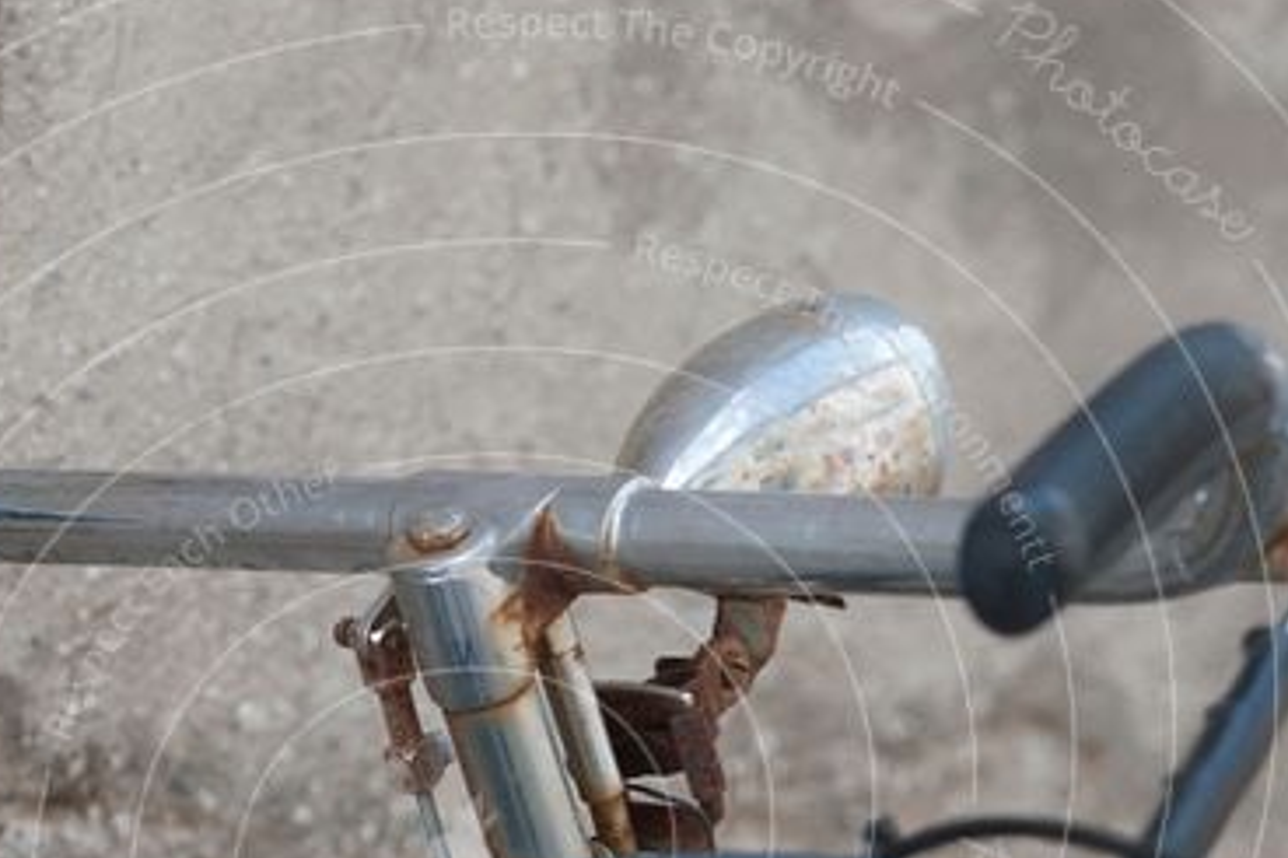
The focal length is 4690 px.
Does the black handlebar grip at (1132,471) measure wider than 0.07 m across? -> no
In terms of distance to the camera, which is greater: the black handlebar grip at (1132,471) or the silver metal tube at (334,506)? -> silver metal tube
